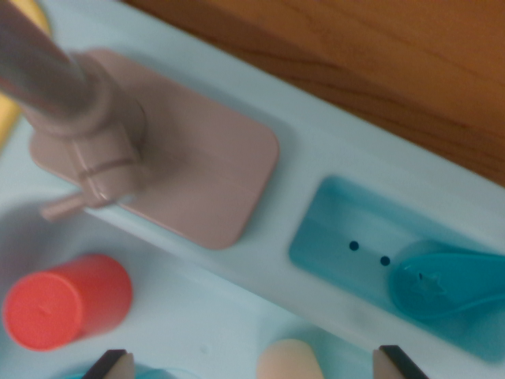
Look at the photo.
[INFO] grip width for the red cup near column 67, row 303: 3.0 centimeters
[INFO] the red cup near column 67, row 303 actual length: 6.1 centimeters
